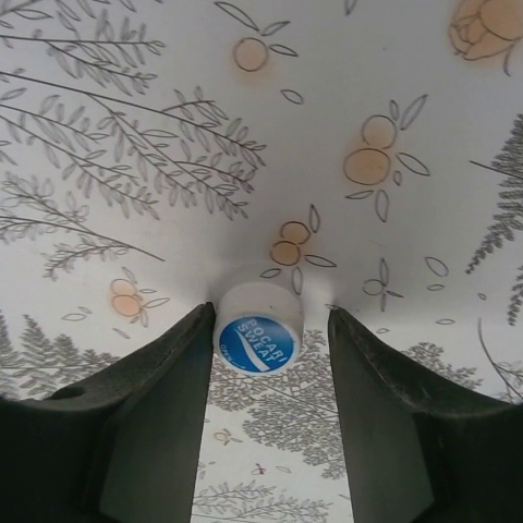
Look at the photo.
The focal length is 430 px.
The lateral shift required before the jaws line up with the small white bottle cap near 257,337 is 0.4 centimeters to the left.
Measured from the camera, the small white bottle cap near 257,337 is 13.5 centimeters away.
